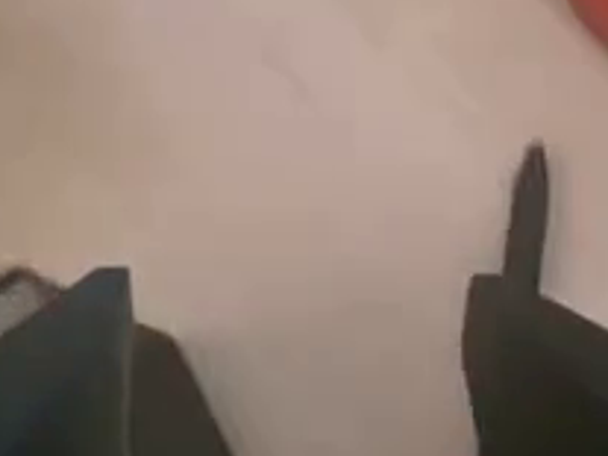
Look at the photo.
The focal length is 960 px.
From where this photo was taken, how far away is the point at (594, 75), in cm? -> ~28.5 centimeters
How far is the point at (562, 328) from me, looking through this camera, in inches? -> ~3.6 inches
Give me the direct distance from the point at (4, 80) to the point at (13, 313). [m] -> ~0.148 meters
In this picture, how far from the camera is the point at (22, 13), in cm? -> ~32.3 centimeters
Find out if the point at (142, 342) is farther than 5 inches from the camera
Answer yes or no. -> Yes
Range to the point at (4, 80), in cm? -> ~31.7 centimeters
